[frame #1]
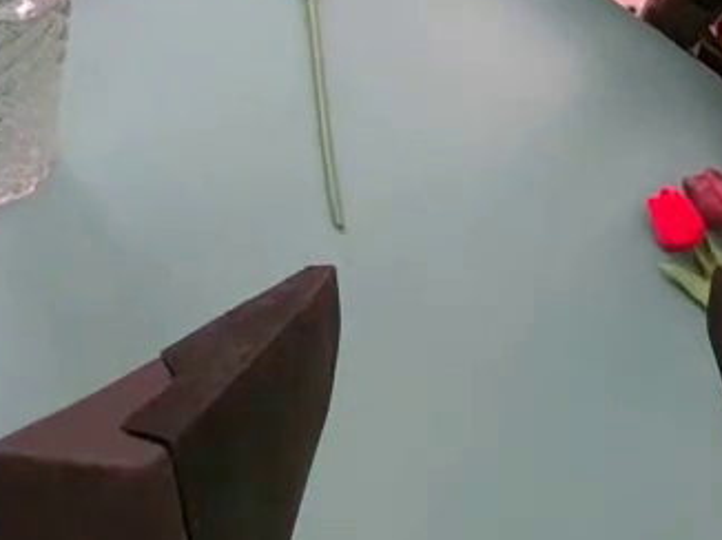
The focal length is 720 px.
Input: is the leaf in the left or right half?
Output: Right
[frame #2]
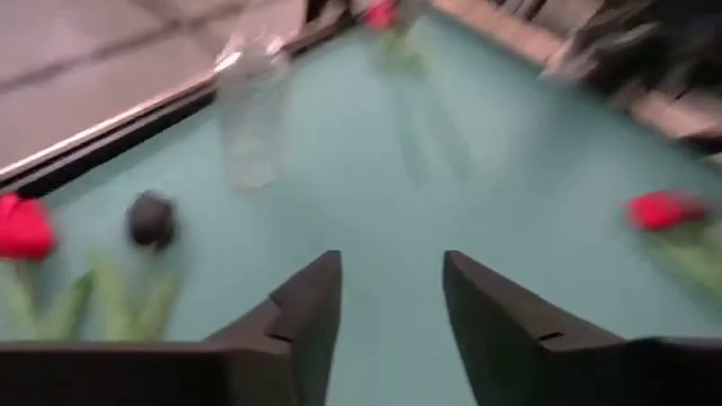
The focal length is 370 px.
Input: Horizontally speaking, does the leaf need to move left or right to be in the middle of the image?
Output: Right
